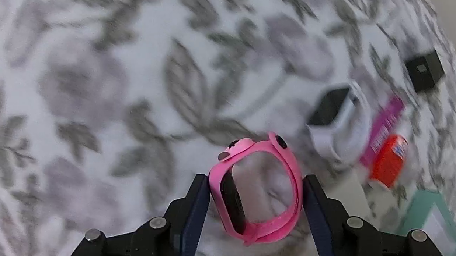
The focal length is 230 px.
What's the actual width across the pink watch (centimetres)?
I'd estimate 4.8 cm.
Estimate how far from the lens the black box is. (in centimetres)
Around 19.8 cm.
